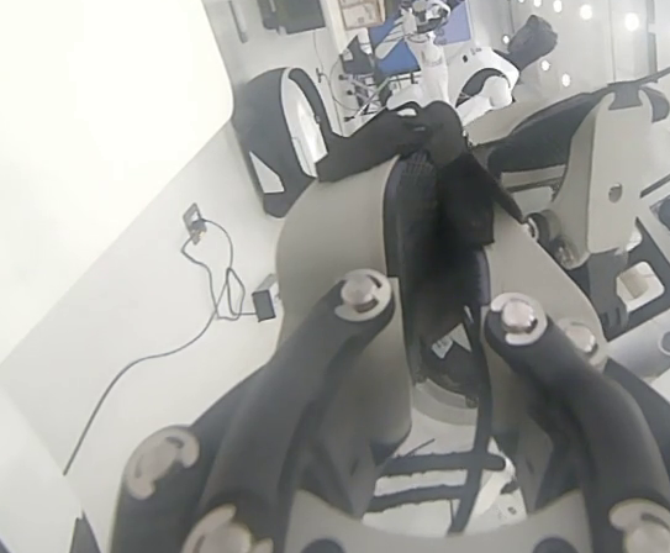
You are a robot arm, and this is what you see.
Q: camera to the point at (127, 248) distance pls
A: 172 cm
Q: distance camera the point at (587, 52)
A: 641 cm
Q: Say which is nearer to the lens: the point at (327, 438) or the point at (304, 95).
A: the point at (327, 438)
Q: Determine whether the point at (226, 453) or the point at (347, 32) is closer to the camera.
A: the point at (226, 453)
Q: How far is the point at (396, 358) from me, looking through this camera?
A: 10 cm
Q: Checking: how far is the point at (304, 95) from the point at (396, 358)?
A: 273 cm
